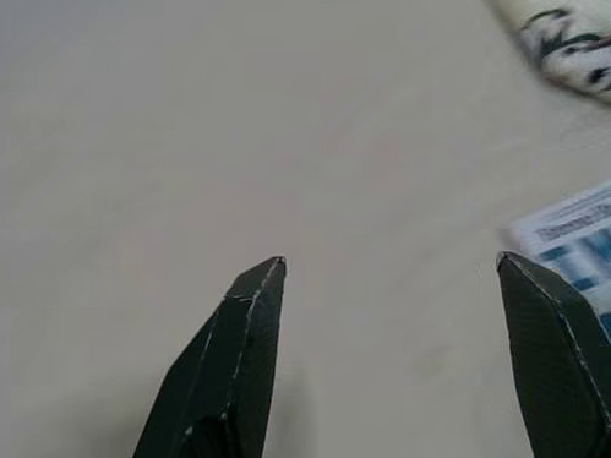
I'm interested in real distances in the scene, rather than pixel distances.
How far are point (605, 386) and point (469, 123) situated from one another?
0.421 meters

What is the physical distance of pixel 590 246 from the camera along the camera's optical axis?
361 millimetres

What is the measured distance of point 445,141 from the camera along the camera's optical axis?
0.438 meters

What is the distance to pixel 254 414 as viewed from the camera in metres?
0.083

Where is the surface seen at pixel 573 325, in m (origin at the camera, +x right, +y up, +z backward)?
(0.043, -0.015, -0.078)

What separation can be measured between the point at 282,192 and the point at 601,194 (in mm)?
258

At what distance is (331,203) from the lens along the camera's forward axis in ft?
1.277

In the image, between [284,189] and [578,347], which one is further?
[284,189]

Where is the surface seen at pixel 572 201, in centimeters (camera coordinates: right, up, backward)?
(21.7, 2.2, -38.7)

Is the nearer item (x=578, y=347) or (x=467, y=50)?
(x=578, y=347)

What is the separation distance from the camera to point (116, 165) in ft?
1.340

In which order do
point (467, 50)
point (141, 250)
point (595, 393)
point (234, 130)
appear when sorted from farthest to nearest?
point (467, 50)
point (234, 130)
point (141, 250)
point (595, 393)

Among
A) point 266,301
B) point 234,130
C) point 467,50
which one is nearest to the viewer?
point 266,301

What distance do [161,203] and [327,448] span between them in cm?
21.6

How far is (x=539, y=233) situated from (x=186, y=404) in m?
0.361

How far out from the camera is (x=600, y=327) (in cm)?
7.8

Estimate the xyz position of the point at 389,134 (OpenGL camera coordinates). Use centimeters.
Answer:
(7.8, 8.6, -44.1)

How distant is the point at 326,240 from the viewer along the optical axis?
36.7 centimetres

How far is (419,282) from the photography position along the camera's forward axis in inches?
13.58

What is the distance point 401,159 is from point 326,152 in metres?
0.065

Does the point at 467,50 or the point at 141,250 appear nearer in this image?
the point at 141,250

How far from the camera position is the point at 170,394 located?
0.073 m

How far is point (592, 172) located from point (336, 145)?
8.99 inches
